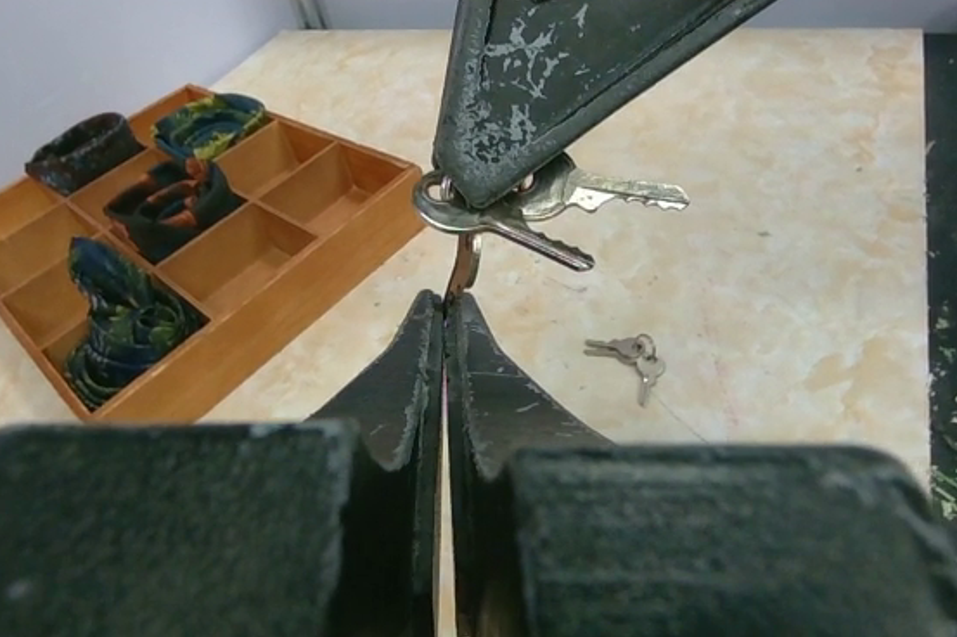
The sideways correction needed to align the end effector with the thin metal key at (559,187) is 20 millimetres right.
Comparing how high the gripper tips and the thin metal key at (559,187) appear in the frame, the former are lower.
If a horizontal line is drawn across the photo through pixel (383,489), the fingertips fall above it.
